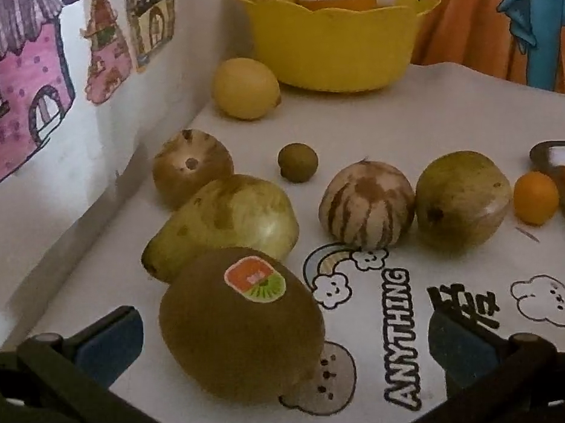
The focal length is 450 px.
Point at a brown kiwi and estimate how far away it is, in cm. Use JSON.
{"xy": [239, 321], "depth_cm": 14.7}
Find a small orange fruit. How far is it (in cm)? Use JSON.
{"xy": [535, 190], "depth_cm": 25.8}
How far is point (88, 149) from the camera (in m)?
0.21
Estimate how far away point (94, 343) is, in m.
0.11
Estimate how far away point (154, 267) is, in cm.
19.7
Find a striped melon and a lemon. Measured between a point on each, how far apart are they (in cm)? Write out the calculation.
Striped melon: pixel (367, 207), depth ≈ 22.8 cm
Lemon: pixel (246, 90), depth ≈ 37.2 cm
Difference across the image ≈ 12.3 cm
Depth difference = 37.2 - 22.8 = 14.4 cm
Straight-line distance = √(difference across the image² + depth difference²) = √(12.3² + 14.4²) = 18.9 cm
